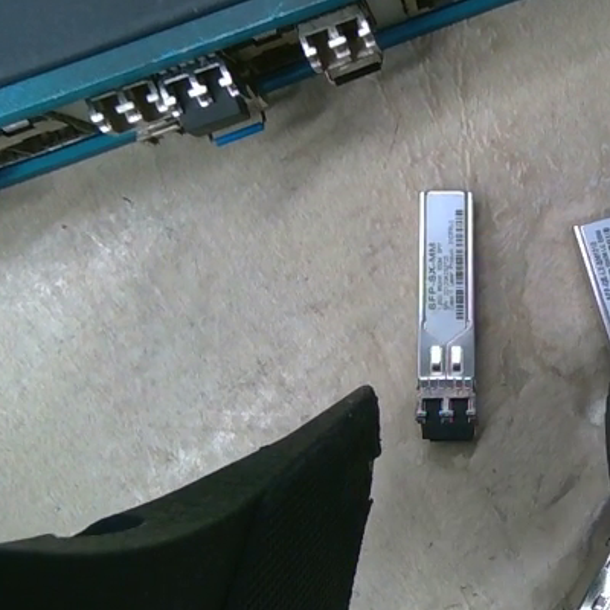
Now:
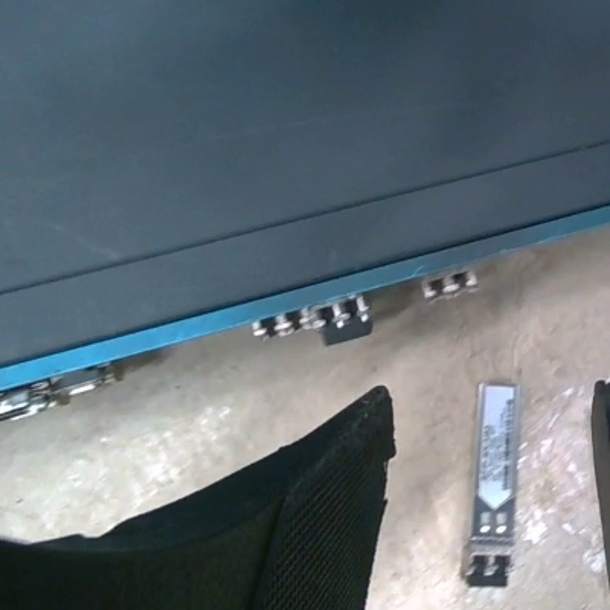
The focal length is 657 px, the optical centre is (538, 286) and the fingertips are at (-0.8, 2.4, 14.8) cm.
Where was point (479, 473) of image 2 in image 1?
[425, 301]
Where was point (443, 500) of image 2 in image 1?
[393, 344]
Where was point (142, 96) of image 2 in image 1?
out of view
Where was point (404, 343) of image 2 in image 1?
[327, 155]
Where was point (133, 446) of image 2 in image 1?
[23, 298]
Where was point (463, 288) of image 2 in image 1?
[359, 48]
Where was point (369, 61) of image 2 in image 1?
out of view
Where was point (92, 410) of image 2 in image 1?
out of view
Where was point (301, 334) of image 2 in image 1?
[189, 142]
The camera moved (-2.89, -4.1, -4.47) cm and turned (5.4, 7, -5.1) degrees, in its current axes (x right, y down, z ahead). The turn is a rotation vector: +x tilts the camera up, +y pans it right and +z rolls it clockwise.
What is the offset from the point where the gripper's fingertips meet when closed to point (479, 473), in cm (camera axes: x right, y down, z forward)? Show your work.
Match in image 1: (425, 301)
Lens distortion: small
Corrected for the turn = (425, 301) rotated by (-5.4, -7, 5.1) degrees = (336, 350)
Shift in x = 336 - 479 = -143 px
Pixels from centre = 336 - 538 = -202 px
Depth = (focal length × move right - pixels from centre × move ahead) / shift = (657 × (-2.89) - (-202) × (-4.47)) / (-143) = (-1898.73 - 902.94) / (-143) = -2801.67 / (-143) = 19.6 cm
Right of the camera = (x - centre x) × depth / focal length = (479 - 538) × 19.6 / 657 = -1.8 cm
Down from the camera = (y - centre y) × depth / focal length = (473 - 286) × 19.6 / 657 = 5.6 cm
From the fingertips = (right, down, depth) - fingertips = (-1.8, 5.6, 19.6) - (-0.8, 2.4, 14.8) = (-1.0, 3.2, 4.8) cm
Is that point where the fingertips would close? no
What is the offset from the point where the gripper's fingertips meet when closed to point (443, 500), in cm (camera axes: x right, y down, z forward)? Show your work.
Match in image 1: (393, 344)
Lens distortion: small
Corrected for the turn = (393, 344) rotated by (-5.4, -7, 5.1) degrees = (296, 393)
Shift in x = 296 - 443 = -147 px
Pixels from centre = 296 - 538 = -242 px
Depth = (focal length × move right - pixels from centre × move ahead) / shift = (657 × (-2.89) - (-242) × (-4.47)) / (-147) = (-1898.73 - 1081.74) / (-147) = -2980.47 / (-147) = 20.3 cm
Right of the camera = (x - centre x) × depth / focal length = (443 - 538) × 20.3 / 657 = -2.9 cm
Down from the camera = (y - centre y) × depth / focal length = (500 - 286) × 20.3 / 657 = 6.6 cm
From the fingertips = (right, down, depth) - fingertips = (-2.9, 6.6, 20.3) - (-0.8, 2.4, 14.8) = (-2.1, 4.2, 5.5) cm
Is that point where the fingertips would close? no
